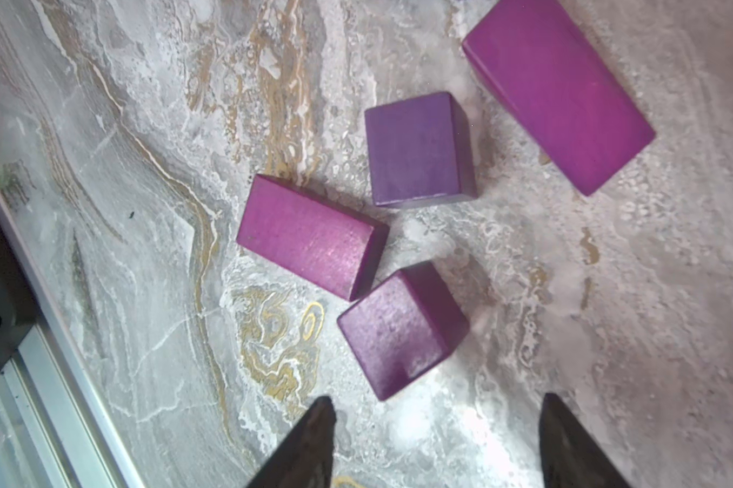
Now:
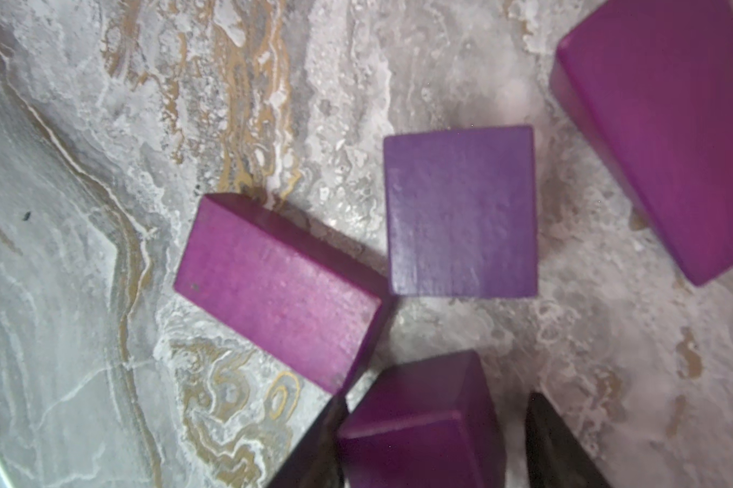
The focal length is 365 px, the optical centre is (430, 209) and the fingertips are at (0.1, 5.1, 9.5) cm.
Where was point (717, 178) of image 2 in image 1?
[579, 116]
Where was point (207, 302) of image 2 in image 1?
[259, 247]
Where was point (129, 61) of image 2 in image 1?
[203, 98]
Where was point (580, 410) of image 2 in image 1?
[520, 299]
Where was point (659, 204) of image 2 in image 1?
[545, 138]
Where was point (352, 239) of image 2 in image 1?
[356, 198]
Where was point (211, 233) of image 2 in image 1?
[261, 198]
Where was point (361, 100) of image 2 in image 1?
[358, 102]
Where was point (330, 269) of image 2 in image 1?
[340, 212]
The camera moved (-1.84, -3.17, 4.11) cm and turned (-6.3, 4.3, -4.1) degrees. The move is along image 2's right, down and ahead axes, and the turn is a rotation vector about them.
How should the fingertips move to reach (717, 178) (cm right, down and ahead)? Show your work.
In image 1: (579, 116)
Lens distortion: small
With the camera's turn undone = (579, 116) rotated by (6.3, -4.3, 4.1) degrees = (560, 85)
Disparity in x = 560 - 717 = -157 px
Pixels from centre = 560 - 430 = 130 px
Depth = (focal length * move right - pixels from centre * move ahead) / disparity = (365 * (-1.84) - 130 * 4.11) / (-157) = (-671.6 - 534.3) / (-157) = -1205.9 / (-157) = 7.7 cm
Right of the camera = (x - centre x) * depth / focal length = (717 - 430) * 7.7 / 365 = 6.1 cm
Down from the camera = (y - centre y) * depth / focal length = (178 - 209) * 7.7 / 365 = -0.7 cm
Offset = (right, down, depth) - fingertips = (6.1, -0.7, 7.7) - (0.1, 5.1, 9.5) = (6.0, -5.8, -1.8) cm
Would the fingertips close on that exact spot? no
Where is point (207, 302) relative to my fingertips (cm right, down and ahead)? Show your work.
In image 1: (259, 247)
Lens distortion: small
With the camera's turn undone = (259, 247) rotated by (6.3, -4.3, 4.1) degrees = (224, 194)
Disparity in y = 194 - 302 = -108 px
Pixels from centre = 194 - 209 = -15 px
Depth = (focal length * move down - pixels from centre * move ahead) / disparity = (365 * (-3.17) - (-15) * 4.11) / (-108) = (-1157.05 - (-61.65)) / (-108) = -1095.4 / (-108) = 10.1 cm
Right of the camera ≈ -6.2 cm
Down from the camera ≈ 2.4 cm
Offset = (right, down, depth) - fingertips = (-6.2, 2.4, 10.1) - (0.1, 5.1, 9.5) = (-6.3, -2.7, 0.6) cm
Would the fingertips close on that exact spot? no
